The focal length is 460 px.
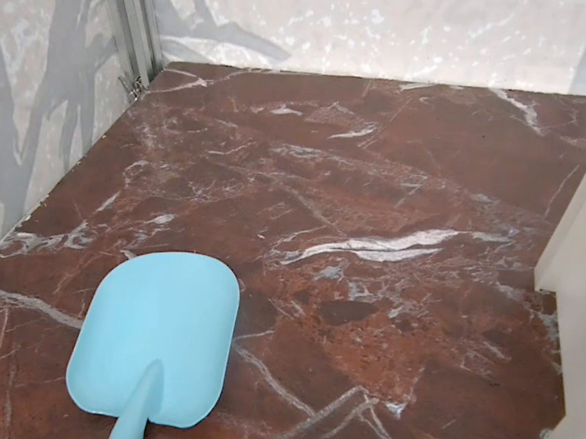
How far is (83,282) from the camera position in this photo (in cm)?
23.9

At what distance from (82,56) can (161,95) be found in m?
0.085

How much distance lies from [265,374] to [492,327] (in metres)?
0.108

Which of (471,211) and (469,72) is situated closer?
(471,211)

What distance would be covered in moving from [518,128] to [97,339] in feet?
1.009

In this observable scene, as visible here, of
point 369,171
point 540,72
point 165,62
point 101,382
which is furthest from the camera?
point 165,62

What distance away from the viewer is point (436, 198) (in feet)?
0.964

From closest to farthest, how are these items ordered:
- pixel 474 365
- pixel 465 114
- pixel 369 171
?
pixel 474 365 < pixel 369 171 < pixel 465 114

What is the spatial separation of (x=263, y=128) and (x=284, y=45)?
0.434ft

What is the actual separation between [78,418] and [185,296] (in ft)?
0.228

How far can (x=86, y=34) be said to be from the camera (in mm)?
409

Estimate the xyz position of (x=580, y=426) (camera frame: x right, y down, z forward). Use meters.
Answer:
(0.093, 0.064, 0.158)

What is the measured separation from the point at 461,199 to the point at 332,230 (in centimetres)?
8.2

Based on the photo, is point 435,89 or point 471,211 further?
point 435,89

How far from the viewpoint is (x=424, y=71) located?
0.439 m

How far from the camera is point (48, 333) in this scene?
0.214 m

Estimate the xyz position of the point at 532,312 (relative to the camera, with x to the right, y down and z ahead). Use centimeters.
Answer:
(11.1, 4.3, 23.1)

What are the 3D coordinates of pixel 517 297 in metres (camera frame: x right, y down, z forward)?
(0.107, 0.037, 0.238)

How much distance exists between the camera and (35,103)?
359 millimetres

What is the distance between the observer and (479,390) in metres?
0.199

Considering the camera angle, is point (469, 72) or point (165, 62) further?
point (165, 62)

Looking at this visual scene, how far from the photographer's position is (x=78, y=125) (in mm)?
412

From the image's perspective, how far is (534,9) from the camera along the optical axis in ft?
1.303
